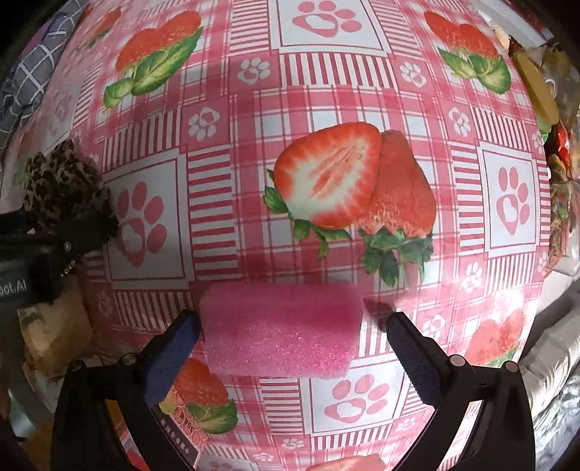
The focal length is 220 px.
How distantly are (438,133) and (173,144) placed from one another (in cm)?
15.8

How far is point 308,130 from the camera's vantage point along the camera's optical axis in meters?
0.104

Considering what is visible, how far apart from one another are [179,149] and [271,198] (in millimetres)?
63

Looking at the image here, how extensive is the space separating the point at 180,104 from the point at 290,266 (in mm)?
119

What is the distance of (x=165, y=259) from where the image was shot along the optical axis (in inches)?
4.66

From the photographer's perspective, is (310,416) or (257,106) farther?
(310,416)

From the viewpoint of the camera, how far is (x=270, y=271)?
117 millimetres

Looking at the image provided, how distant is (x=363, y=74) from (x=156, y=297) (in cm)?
18.8

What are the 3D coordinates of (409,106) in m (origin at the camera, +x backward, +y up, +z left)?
(-0.098, 0.083, -0.070)

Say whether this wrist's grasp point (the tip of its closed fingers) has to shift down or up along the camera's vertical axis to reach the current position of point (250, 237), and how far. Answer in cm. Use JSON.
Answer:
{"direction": "up", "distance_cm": 4.2}

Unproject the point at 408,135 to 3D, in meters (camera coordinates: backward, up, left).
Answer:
(-0.102, 0.063, -0.067)

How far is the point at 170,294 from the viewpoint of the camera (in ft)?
0.400

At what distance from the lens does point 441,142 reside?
100mm

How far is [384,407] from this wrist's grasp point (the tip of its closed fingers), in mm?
115

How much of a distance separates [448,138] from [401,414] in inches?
8.33

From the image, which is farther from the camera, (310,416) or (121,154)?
(310,416)

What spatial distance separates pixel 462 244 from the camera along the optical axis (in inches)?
4.30

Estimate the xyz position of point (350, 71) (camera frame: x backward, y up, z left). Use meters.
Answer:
(-0.097, 0.102, -0.035)

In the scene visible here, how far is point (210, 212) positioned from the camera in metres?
0.113

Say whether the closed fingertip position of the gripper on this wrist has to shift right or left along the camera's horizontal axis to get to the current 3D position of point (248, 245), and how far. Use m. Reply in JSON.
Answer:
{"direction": "left", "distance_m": 0.023}

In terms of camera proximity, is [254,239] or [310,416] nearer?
[254,239]

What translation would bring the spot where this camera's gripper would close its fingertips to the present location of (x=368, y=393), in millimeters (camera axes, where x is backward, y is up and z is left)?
(0, -69, -56)

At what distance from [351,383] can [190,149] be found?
178 mm

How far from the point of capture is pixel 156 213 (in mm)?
115

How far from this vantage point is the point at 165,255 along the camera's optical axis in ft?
0.387
